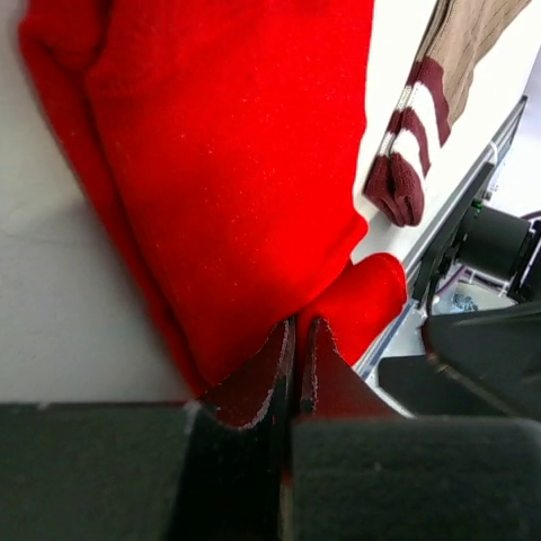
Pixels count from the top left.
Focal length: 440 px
* **the bright red fabric sock at pixel <207, 118> lateral displacement:** left 0.014 meters
